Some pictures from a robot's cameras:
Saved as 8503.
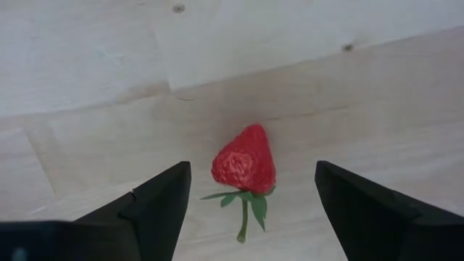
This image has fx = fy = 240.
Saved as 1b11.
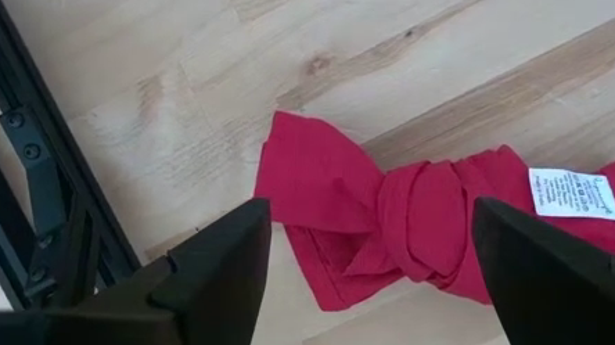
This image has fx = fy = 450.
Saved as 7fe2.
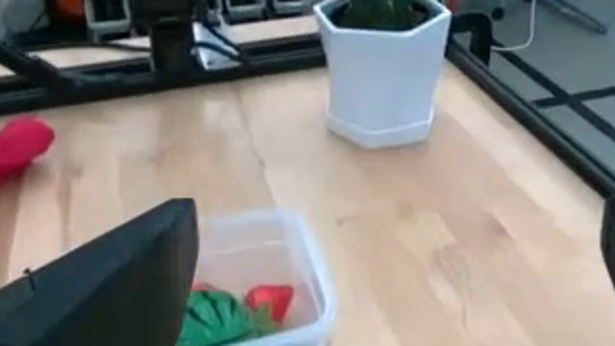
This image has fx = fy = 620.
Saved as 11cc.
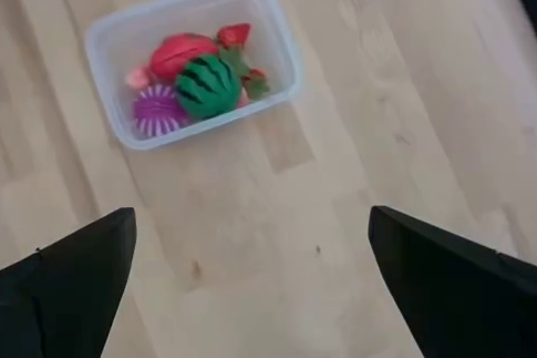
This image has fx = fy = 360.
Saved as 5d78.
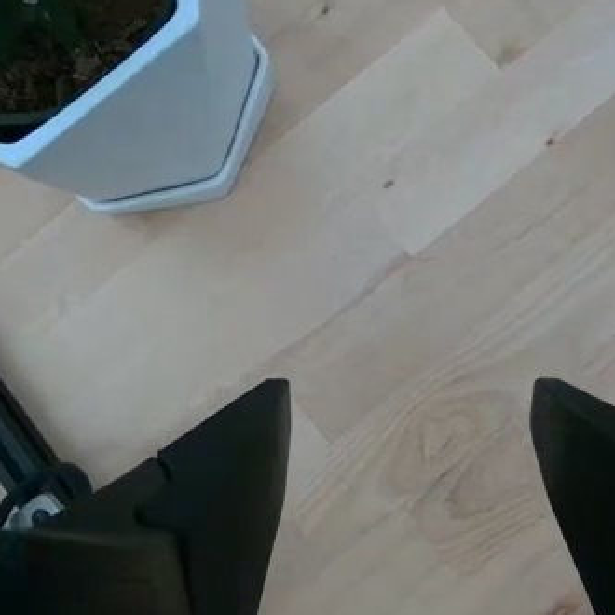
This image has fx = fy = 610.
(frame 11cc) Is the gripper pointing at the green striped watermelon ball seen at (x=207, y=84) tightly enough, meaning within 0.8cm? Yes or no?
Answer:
no
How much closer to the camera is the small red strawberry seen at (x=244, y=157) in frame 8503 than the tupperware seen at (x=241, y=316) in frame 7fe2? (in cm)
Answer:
30.8cm
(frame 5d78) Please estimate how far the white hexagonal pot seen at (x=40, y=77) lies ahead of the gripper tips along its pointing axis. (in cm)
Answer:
about 11.9cm
